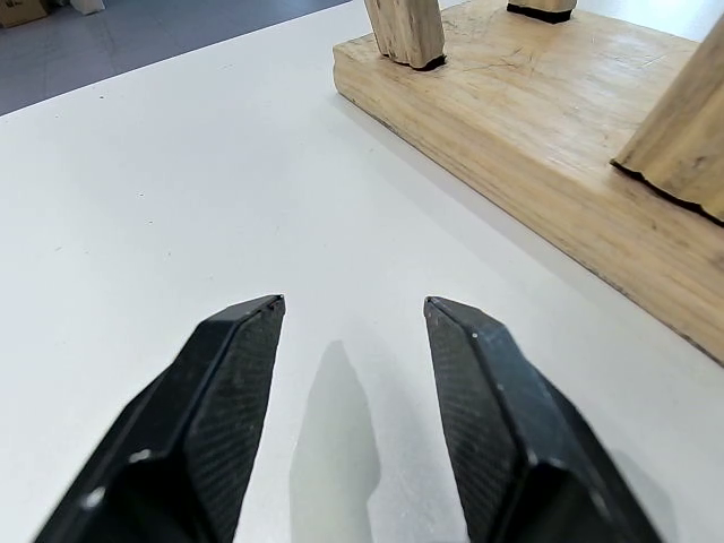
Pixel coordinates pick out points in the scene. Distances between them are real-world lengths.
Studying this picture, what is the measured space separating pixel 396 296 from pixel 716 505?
10.6 cm

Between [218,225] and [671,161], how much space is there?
0.182m

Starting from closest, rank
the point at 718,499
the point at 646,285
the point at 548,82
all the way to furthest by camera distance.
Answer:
1. the point at 718,499
2. the point at 646,285
3. the point at 548,82

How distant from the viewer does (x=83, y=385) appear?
0.403 feet

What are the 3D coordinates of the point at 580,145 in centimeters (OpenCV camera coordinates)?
(8.8, -5.8, 13.8)

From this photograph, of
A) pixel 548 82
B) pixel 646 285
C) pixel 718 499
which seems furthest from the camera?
pixel 548 82

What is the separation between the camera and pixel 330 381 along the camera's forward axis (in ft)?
0.382

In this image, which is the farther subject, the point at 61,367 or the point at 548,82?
the point at 548,82

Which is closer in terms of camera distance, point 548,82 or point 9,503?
point 9,503

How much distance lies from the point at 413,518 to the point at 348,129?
0.664 feet

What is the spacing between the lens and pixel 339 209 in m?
0.169

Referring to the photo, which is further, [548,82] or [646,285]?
[548,82]

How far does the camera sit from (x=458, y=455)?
72mm

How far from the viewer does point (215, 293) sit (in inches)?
5.66

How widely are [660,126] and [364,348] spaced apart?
12.3cm

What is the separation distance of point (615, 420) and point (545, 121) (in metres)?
0.122

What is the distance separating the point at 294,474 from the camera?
101 millimetres

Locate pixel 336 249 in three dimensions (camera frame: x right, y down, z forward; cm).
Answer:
(-1.1, -1.8, 15.3)

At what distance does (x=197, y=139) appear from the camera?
8.73 inches

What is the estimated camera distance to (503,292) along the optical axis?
0.130m

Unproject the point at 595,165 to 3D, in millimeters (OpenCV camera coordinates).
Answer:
(88, -47, 130)

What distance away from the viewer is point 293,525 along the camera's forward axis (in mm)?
93

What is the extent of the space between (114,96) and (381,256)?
278 mm
